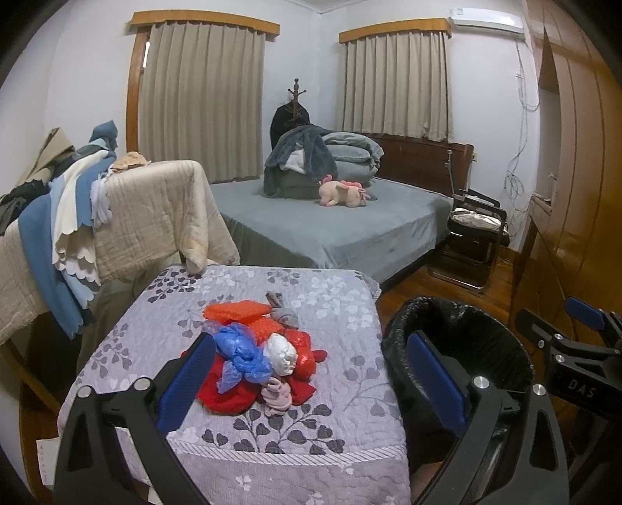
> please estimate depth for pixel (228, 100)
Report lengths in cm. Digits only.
208.7
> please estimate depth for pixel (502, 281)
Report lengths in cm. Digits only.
153.0
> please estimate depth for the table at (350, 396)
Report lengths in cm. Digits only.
31.2
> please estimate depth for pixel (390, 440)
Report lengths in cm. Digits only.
24.2
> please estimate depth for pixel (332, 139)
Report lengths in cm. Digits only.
151.4
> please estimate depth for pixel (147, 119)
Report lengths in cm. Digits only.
161.5
